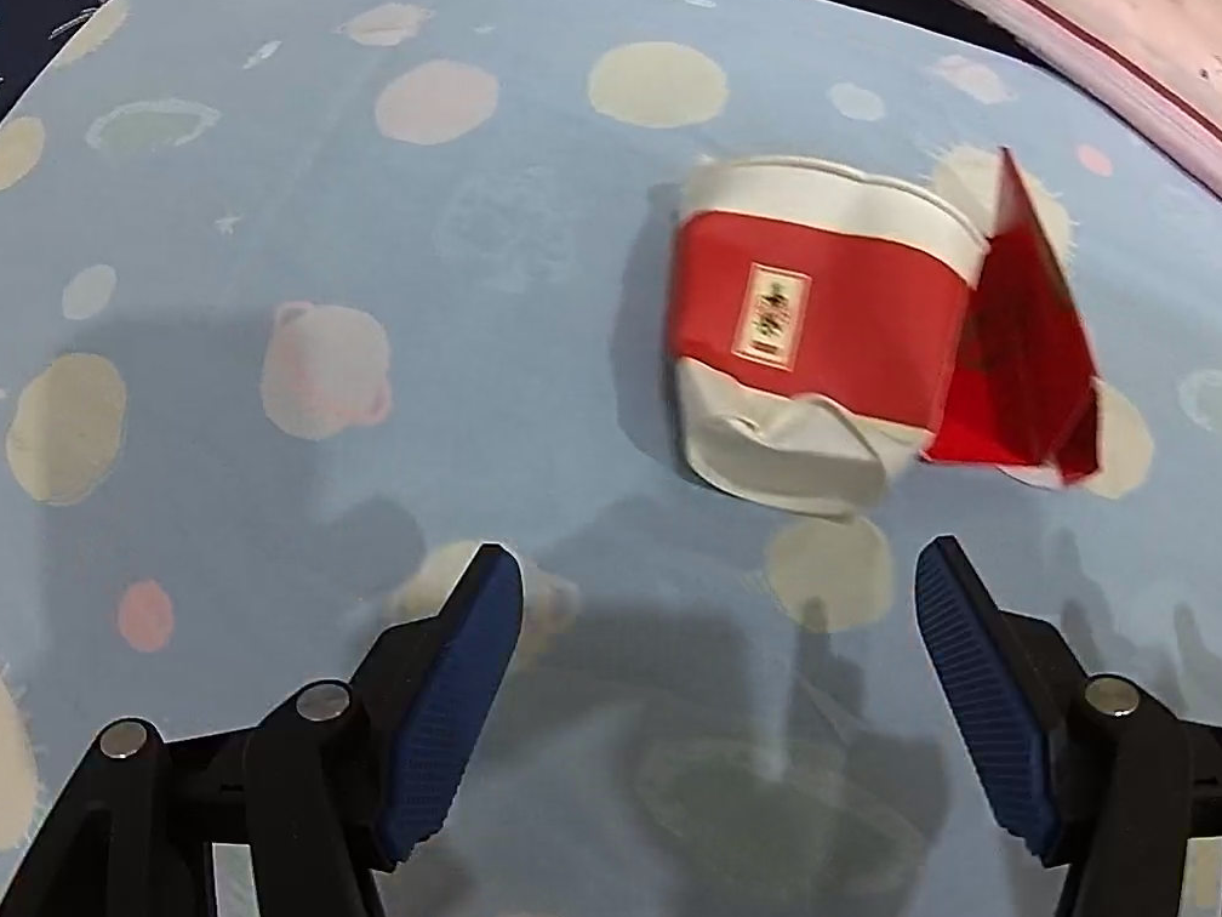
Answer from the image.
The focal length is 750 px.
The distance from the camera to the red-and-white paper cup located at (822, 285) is 19.2 centimeters.
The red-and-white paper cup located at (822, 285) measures 7.2 centimeters across.
